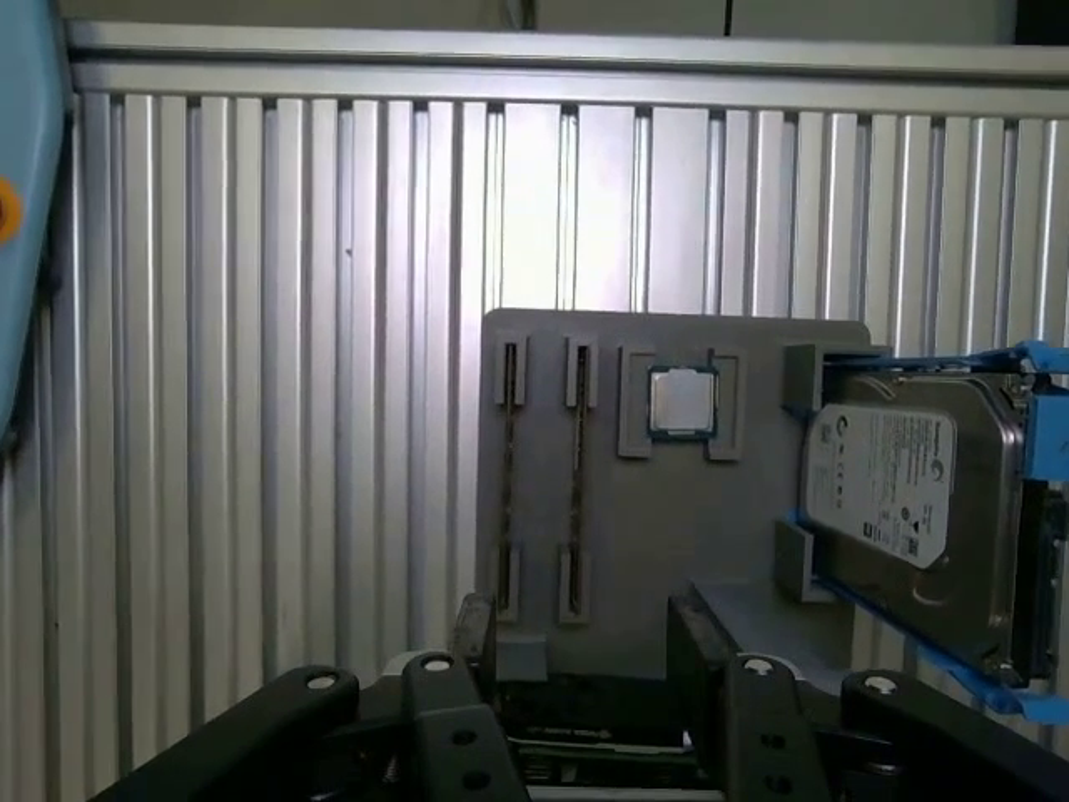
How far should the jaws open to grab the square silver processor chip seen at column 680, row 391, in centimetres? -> Maybe 3.3 centimeters.
